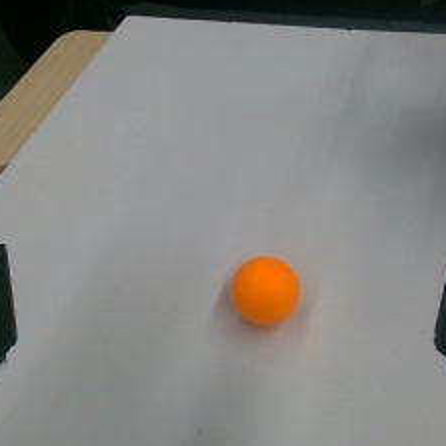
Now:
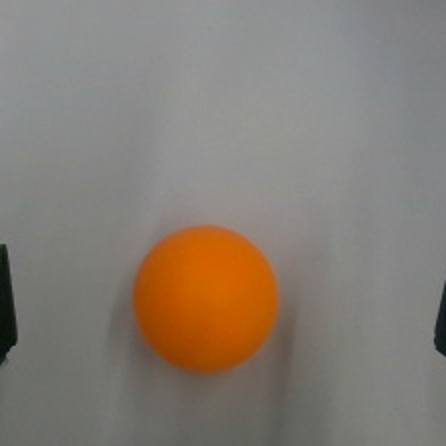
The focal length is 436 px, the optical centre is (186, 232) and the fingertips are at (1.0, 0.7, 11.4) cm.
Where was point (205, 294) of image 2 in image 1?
[262, 285]
